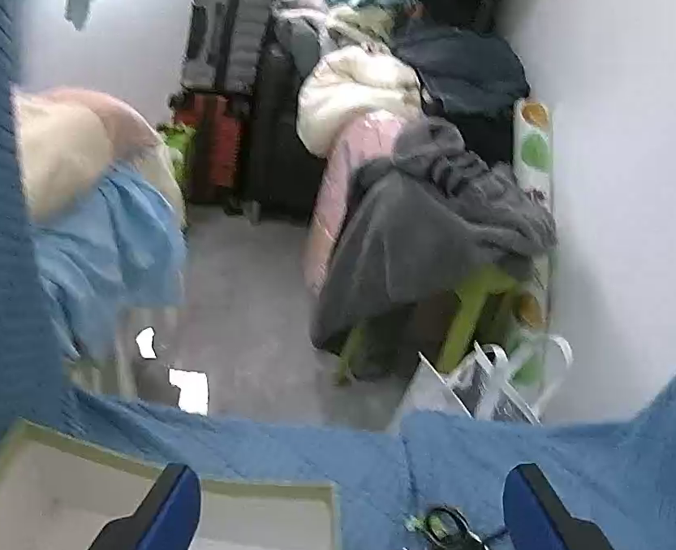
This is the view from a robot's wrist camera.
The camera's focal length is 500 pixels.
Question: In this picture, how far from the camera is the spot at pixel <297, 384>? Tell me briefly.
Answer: Somewhere near 1124 millimetres.

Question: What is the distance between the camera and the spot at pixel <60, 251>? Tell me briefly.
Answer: It's about 462 millimetres away.

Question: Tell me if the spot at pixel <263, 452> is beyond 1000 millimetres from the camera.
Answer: no

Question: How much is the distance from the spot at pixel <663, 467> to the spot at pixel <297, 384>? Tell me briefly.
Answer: I'd say 806 millimetres.

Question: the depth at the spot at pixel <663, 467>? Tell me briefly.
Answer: Estimated at 501 millimetres.

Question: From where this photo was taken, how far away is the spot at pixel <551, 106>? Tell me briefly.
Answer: It's roughly 1128 millimetres from the lens.

